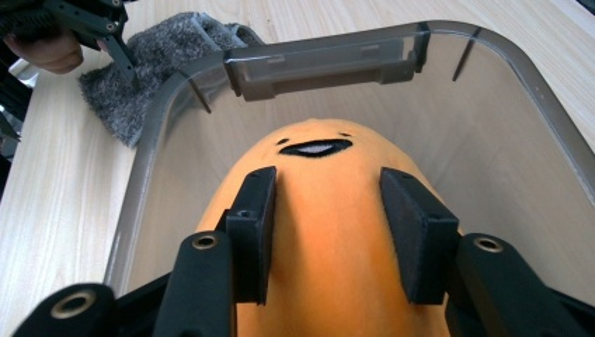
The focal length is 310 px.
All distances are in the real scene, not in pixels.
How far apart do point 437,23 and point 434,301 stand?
0.127 meters

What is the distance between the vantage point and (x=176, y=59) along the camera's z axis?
0.974 ft

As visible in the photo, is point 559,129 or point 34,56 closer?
point 559,129

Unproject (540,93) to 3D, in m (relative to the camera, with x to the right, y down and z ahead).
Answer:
(0.098, -0.030, 0.122)

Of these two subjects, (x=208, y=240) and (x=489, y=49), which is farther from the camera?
(x=489, y=49)

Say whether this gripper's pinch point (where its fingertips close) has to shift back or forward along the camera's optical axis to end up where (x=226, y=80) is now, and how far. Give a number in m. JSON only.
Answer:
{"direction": "forward", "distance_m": 0.041}

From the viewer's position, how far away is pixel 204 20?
11.15 inches

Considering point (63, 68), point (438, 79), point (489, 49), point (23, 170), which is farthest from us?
point (23, 170)

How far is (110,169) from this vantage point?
286 millimetres

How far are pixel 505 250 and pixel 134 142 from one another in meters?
0.294

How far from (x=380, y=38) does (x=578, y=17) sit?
0.307 metres

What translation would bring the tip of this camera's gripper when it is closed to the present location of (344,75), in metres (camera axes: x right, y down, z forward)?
(0.016, -0.055, 0.046)

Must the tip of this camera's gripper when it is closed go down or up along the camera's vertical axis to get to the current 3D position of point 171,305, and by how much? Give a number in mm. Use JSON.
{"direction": "down", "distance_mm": 16}

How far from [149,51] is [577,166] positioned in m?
0.324

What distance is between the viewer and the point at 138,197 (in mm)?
115

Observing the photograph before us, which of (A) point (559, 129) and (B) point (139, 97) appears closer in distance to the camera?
(A) point (559, 129)

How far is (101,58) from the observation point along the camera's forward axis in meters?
0.366

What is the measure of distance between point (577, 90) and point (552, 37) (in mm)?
70

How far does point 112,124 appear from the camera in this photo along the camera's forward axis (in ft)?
0.956

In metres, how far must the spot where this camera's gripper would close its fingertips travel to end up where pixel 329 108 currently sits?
0.079

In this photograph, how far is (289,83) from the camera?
0.525 ft

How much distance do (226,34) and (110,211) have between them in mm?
193

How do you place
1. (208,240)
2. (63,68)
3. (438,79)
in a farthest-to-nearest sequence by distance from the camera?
1. (63,68)
2. (438,79)
3. (208,240)

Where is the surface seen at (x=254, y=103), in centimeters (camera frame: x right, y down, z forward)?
(-2.3, -3.6, 16.8)

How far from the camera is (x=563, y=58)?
11.22 inches

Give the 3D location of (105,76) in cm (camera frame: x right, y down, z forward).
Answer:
(-19.1, -9.2, 30.3)

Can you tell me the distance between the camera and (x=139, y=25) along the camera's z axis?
390 mm
